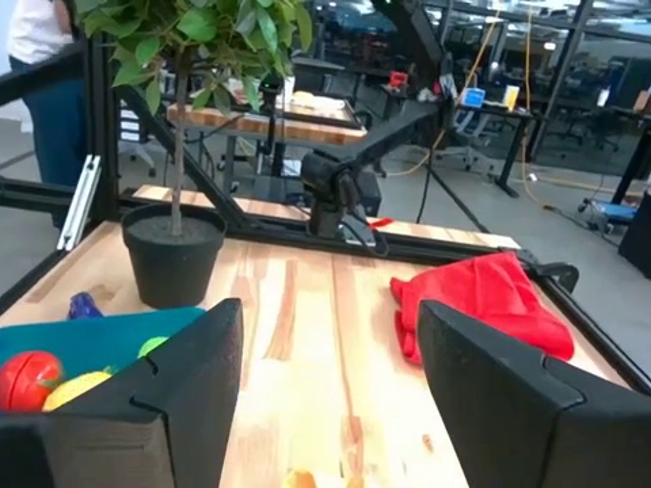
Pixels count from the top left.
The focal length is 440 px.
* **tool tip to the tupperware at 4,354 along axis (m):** 0.21
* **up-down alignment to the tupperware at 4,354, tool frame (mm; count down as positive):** 158
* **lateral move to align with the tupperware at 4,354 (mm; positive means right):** -253
